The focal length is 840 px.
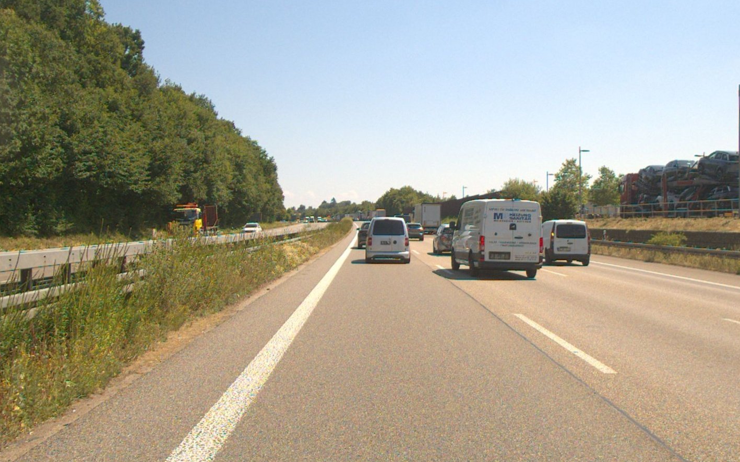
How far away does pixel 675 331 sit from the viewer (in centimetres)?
1281

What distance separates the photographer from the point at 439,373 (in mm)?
8942

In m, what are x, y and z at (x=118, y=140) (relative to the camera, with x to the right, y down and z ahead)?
(-23.23, -8.00, 78.41)

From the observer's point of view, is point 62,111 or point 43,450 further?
point 62,111

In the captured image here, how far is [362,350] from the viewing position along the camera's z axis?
1046 centimetres

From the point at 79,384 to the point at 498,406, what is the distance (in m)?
3.80

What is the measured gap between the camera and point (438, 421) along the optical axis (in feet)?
21.9

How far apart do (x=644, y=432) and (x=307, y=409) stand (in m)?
2.73

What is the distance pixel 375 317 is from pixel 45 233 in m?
60.1

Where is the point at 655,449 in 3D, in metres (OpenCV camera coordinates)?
(2.03, 1.48, 5.96)

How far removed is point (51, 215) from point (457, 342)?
62.6 m

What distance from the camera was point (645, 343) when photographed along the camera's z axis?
11.5 metres

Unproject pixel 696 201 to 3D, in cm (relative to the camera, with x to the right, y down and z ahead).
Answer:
(1866, -163, 4758)

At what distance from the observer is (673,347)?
11093mm

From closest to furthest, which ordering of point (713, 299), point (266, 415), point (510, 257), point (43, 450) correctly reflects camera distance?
1. point (43, 450)
2. point (266, 415)
3. point (713, 299)
4. point (510, 257)

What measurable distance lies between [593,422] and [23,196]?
207 feet

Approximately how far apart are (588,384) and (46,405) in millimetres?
5095

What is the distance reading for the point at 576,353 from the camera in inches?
413

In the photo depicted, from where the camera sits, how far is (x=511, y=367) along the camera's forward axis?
9.33 m

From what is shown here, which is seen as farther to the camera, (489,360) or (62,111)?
(62,111)

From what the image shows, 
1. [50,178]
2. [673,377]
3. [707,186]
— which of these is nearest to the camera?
[673,377]

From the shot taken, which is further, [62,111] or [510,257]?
[62,111]

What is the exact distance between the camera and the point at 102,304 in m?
9.86
